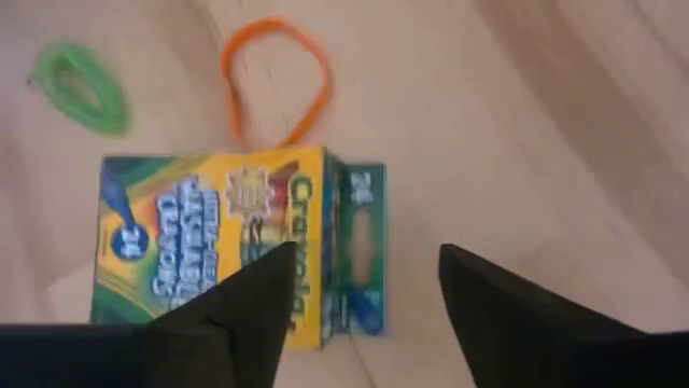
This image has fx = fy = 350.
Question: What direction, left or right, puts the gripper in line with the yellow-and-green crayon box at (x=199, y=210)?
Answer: Left

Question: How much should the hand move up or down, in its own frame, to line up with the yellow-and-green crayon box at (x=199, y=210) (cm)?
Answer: Up 0.4 centimetres

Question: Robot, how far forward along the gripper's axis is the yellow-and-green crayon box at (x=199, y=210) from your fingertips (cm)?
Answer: 2.6 centimetres

